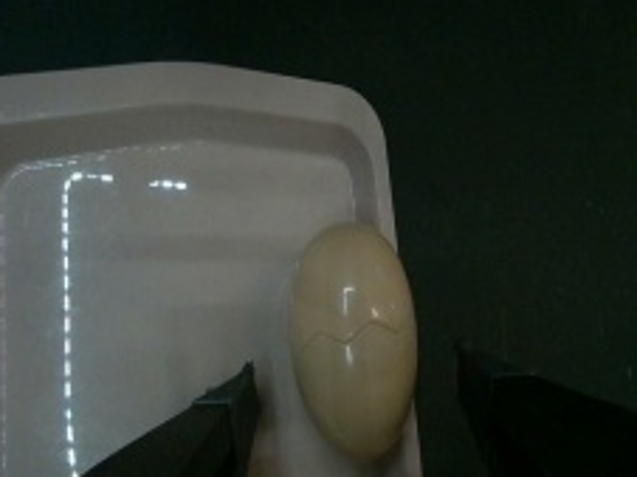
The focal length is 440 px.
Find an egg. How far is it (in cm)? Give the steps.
Location: (353, 337)
Opposite edges: (291, 342), (415, 342)
Size in pixels = 415 − 291 = 124 px
Actual size ≈ 4.3 cm
Distance from the camera = focal length × actual size / size in pixels = 440 × 4.3 / 124 = 15.3 cm
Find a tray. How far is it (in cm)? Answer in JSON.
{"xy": [131, 198], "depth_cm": 16.8}
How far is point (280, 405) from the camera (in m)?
0.174
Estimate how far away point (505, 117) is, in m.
0.220
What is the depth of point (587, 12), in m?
0.239
